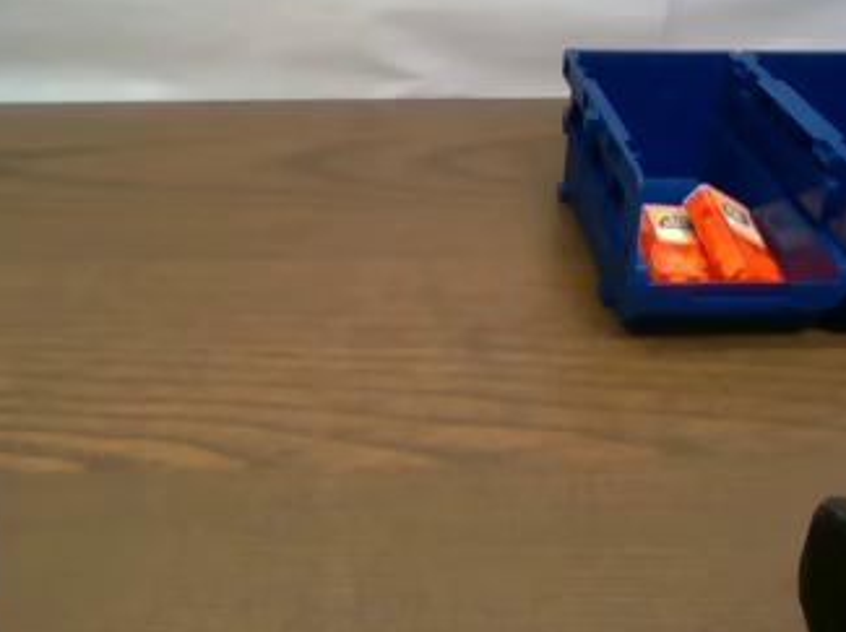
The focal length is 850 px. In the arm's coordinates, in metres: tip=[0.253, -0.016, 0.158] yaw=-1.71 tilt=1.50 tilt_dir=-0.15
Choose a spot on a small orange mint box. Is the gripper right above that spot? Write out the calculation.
Small orange mint box: pixel (727, 232)
Where the gripper would land: below the image
Offset right in the image: about 0.149 m
Offset up in the image: about 0.285 m
Image right, in the arm's axes = (cos(yaw), sin(yaw)) = (cos(-1.71), sin(-1.71)) = (-0.139, -0.990)
Image up, in the arm's axes = (-sin(yaw), cos(yaw)) = (0.990, -0.139)
Move = offset right * image right + offset up * image up = 0.149 * (-0.139, -0.990) + 0.285 * (0.990, -0.139) = (0.261, -0.187) m
New position = tip + move = (0.253, -0.016) + (0.261, -0.187) = (0.514, -0.203) m
Length of the move = sqrt(0.261^2 + (-0.187)^2) = 0.321 m
Lined up (within 0.02 m)? 0.321 >= 0.02, so no
